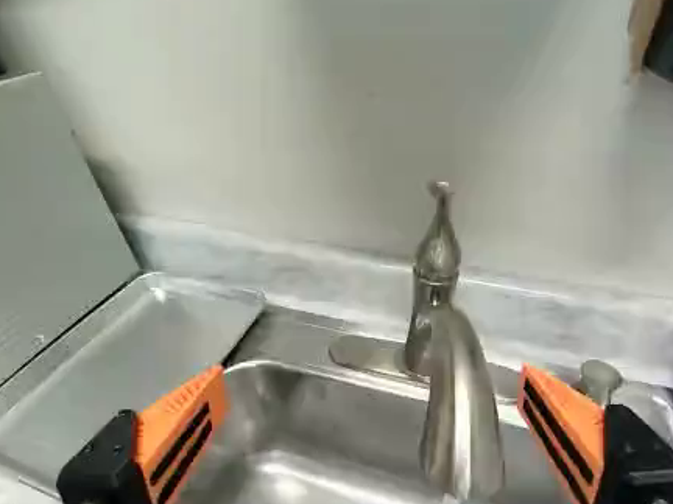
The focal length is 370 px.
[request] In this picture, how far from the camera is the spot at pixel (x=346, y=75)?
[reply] The camera sees the spot at pixel (x=346, y=75) at a depth of 408mm.
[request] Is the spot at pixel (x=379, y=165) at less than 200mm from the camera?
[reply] no
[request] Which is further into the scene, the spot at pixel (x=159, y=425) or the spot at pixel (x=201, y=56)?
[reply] Of the spot at pixel (x=159, y=425) and the spot at pixel (x=201, y=56), the one with the larger depth is the spot at pixel (x=201, y=56).
